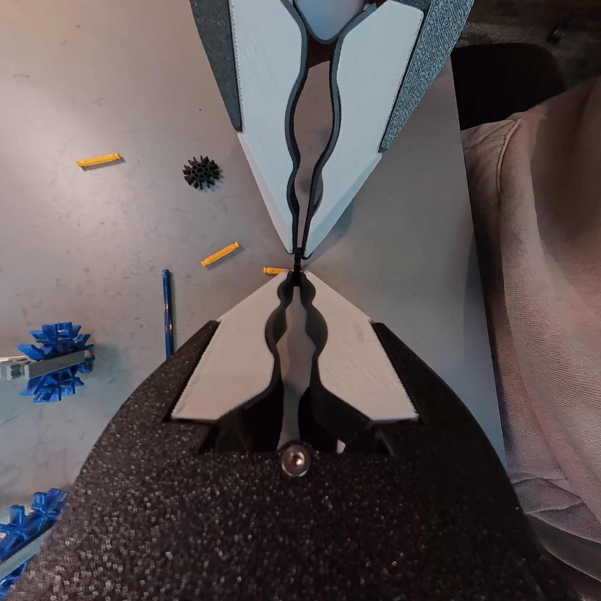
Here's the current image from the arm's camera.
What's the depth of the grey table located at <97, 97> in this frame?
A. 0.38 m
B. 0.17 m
B.
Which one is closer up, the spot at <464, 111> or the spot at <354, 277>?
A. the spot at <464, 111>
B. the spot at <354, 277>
B.
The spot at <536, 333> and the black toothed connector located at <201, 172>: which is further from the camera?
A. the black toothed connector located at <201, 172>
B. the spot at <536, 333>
A.
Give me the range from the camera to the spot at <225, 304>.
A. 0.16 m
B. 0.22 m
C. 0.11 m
A.
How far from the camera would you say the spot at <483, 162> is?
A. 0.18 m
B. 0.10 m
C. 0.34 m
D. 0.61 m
A.
